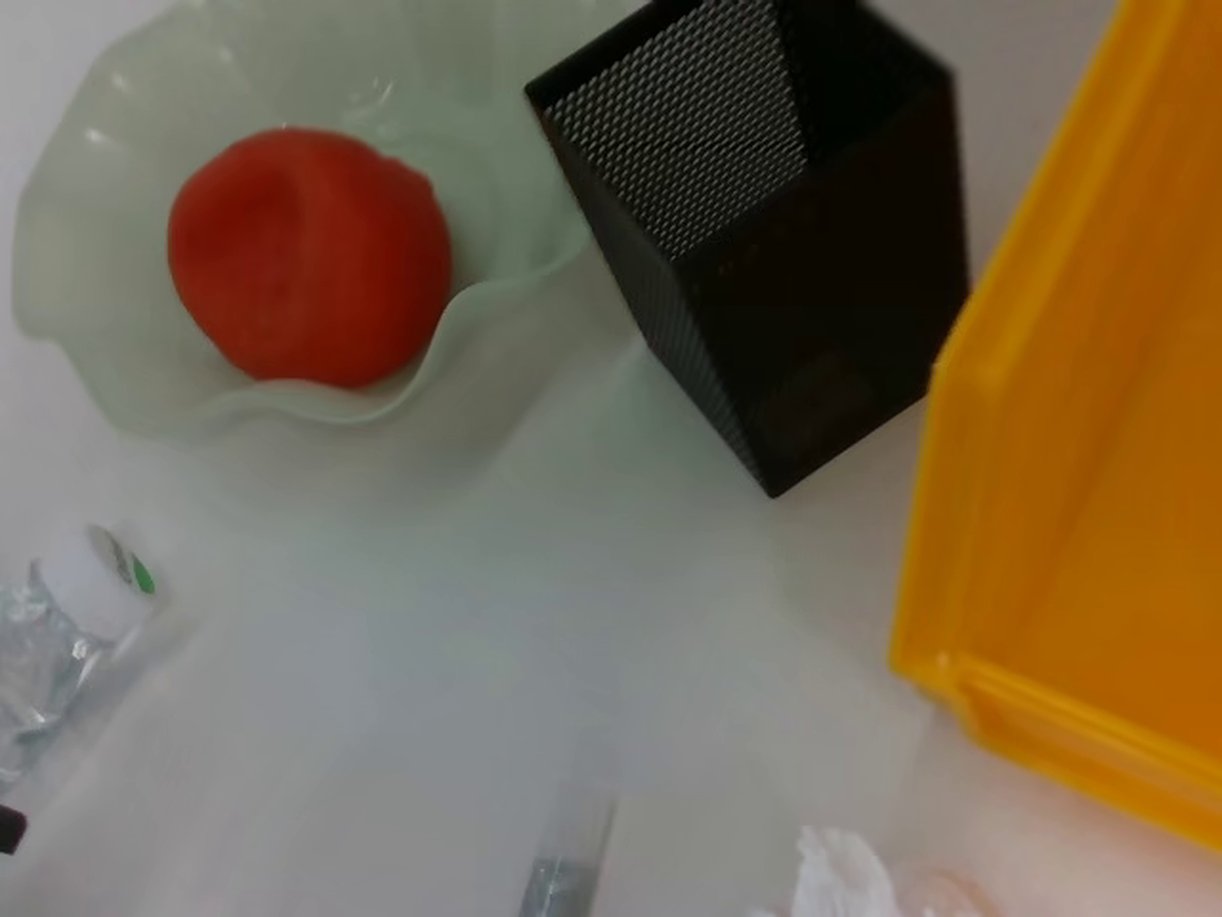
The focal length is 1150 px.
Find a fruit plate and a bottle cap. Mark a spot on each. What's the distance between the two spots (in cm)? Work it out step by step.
Fruit plate: at (422, 77), depth ≈ 43.1 cm
Bottle cap: at (100, 583), depth ≈ 32.8 cm
Gap in the image plane ≈ 19.1 cm
Depth gap = 43.1 − 32.8 = 10.3 cm
Distance = √(gap in the image plane² + depth gap²) = √(19.1² + 10.3²) = 21.7 cm
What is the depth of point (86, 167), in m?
0.404
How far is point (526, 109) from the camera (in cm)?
40.1
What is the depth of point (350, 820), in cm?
31.1
